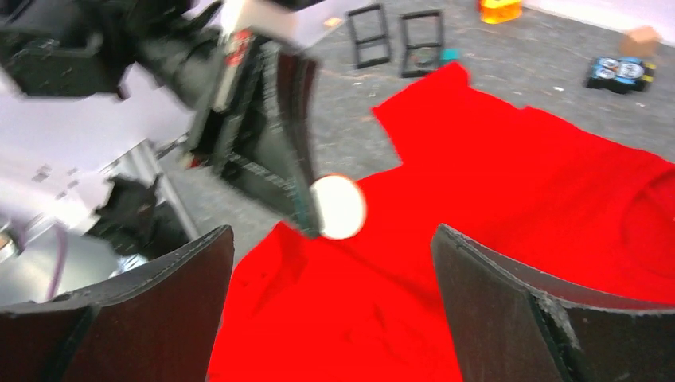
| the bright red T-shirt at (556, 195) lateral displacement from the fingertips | Right 27cm |
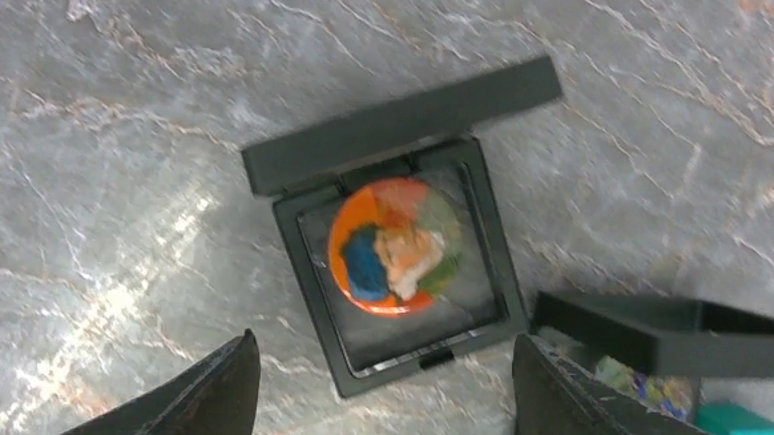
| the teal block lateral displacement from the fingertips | Right 13cm |
